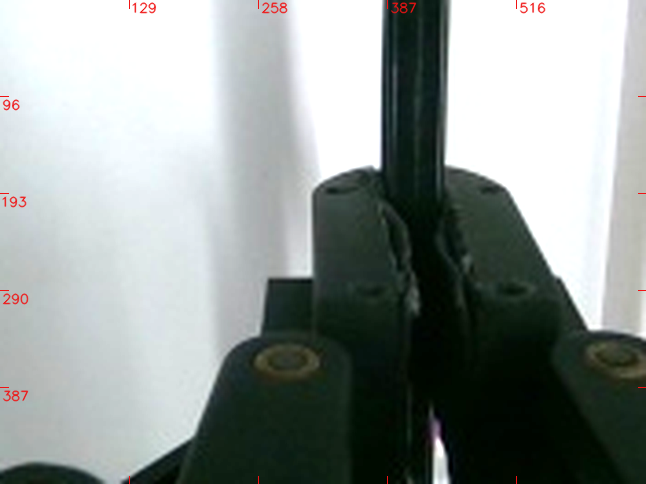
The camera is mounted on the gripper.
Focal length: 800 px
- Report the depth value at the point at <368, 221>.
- about 9.3 centimeters
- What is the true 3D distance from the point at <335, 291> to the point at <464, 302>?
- about 1.3 centimeters
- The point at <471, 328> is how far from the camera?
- about 7.8 centimeters
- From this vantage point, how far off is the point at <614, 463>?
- about 6.0 centimeters
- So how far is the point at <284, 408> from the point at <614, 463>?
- about 2.6 centimeters
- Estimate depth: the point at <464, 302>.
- about 8.1 centimeters
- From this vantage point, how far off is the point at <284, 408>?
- about 6.7 centimeters
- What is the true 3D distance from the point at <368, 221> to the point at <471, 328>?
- about 2.0 centimeters
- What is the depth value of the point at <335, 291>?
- about 7.9 centimeters
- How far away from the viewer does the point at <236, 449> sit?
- about 6.3 centimeters
